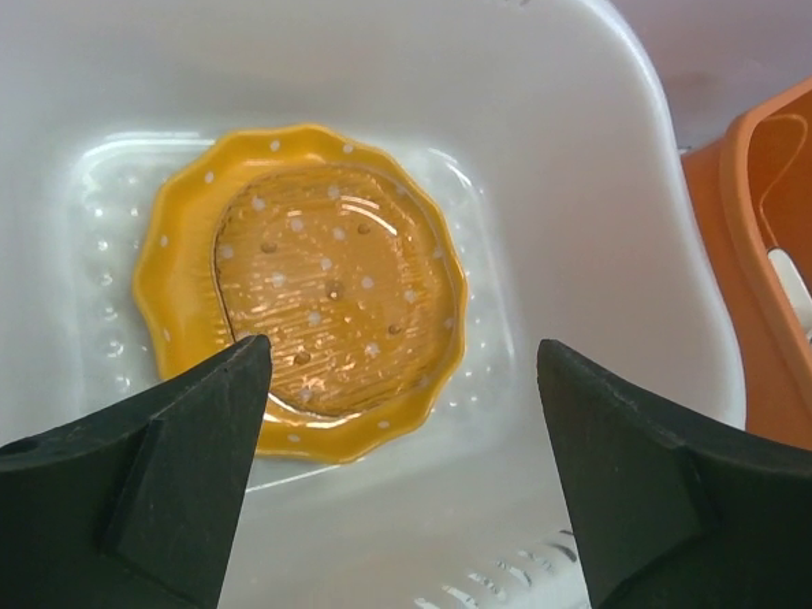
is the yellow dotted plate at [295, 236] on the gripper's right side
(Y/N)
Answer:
N
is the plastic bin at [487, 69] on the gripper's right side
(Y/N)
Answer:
Y
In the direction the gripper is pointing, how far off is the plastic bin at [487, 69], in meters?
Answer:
The remaining forward travel before the fingers are even with the plastic bin at [487, 69] is 0.227 m.
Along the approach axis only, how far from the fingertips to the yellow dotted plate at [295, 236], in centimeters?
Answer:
In the pointing direction, the distance still to close between the jaws and the yellow dotted plate at [295, 236] is 14.4 cm.
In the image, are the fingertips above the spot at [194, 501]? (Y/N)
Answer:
Y.
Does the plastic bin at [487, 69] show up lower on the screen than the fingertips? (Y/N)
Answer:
N.
